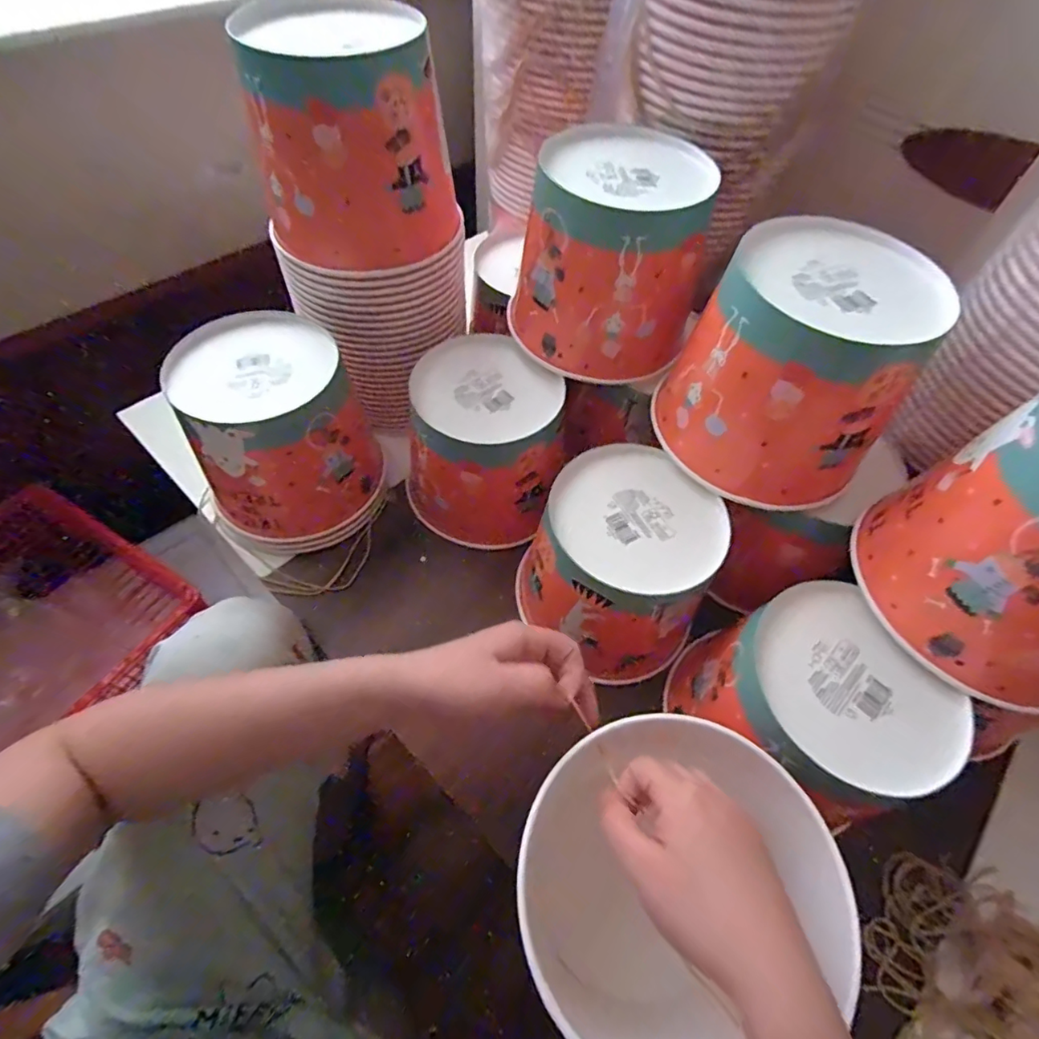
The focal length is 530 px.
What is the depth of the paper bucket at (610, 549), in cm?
43.1
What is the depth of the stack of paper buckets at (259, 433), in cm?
46.1
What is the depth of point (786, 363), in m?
0.30
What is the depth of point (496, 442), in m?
0.42
